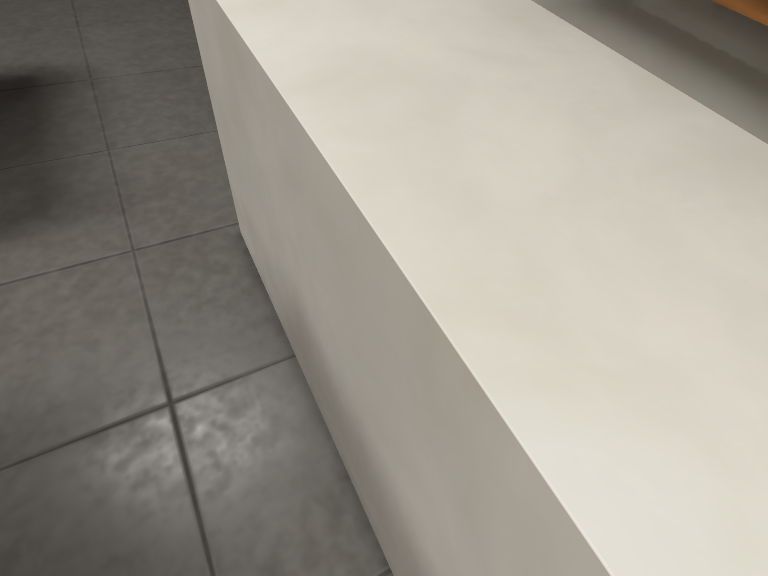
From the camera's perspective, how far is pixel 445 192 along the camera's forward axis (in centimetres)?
46.4

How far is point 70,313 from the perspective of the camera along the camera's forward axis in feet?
4.179

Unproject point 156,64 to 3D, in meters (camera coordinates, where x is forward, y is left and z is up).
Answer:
(2.193, 1.170, 1.150)

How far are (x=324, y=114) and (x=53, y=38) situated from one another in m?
2.630

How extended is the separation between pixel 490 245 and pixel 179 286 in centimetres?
122.1

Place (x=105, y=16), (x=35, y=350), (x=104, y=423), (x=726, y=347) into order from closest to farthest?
1. (x=726, y=347)
2. (x=104, y=423)
3. (x=35, y=350)
4. (x=105, y=16)

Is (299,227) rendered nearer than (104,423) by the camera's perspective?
Yes

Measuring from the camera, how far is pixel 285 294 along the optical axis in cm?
106.0

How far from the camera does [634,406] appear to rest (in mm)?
329

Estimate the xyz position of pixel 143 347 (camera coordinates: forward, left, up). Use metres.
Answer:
(1.231, 0.695, -0.172)

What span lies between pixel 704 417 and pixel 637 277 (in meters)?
0.139

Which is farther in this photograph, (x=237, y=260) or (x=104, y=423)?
(x=237, y=260)

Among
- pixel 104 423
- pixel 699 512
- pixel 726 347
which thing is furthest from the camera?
pixel 104 423

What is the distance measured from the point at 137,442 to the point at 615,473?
113.2 centimetres

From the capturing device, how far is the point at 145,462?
3.435ft

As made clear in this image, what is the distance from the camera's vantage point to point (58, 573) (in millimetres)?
899

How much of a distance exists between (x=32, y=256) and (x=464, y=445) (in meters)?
1.591

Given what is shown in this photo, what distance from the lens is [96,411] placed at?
1.109 m

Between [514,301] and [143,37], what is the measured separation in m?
2.814

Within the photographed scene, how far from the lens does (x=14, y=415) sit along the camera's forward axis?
1.082 metres

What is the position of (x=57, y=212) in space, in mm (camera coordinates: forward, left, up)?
(1511, 1158, 268)

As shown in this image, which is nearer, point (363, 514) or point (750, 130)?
point (750, 130)

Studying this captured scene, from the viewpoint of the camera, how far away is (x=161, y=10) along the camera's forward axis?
2.580 m
